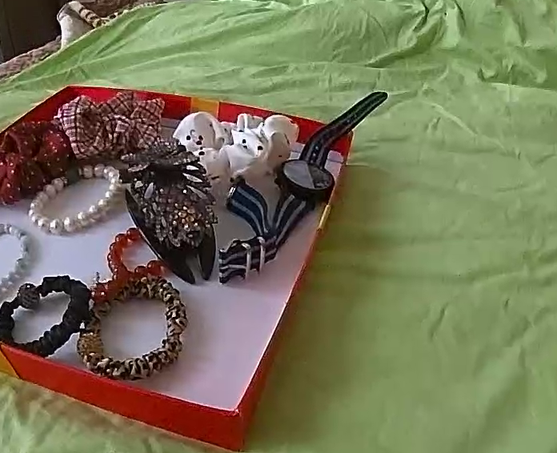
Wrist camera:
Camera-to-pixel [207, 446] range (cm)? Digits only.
18.4
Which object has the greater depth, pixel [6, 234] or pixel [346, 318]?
pixel [6, 234]
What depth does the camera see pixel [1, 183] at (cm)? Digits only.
29.4
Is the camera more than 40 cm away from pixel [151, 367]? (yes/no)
No.
